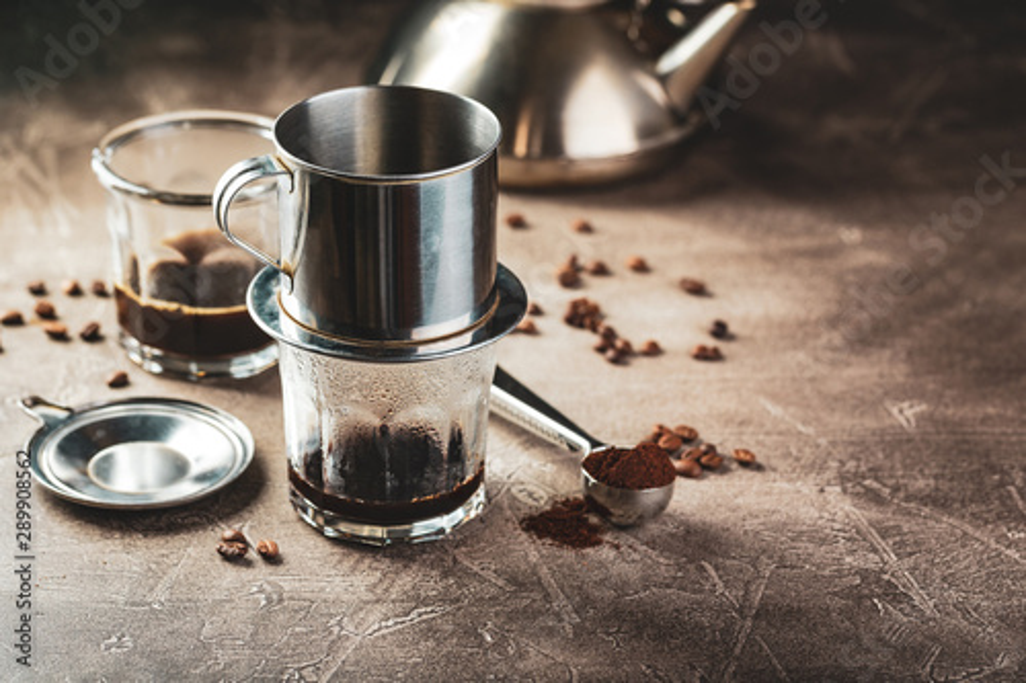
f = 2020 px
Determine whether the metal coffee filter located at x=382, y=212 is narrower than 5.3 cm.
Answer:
No
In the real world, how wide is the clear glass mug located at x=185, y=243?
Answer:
Around 5.8 cm
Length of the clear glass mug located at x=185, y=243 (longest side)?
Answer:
Around 9.5 cm
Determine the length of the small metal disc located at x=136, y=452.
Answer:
Around 7.5 cm
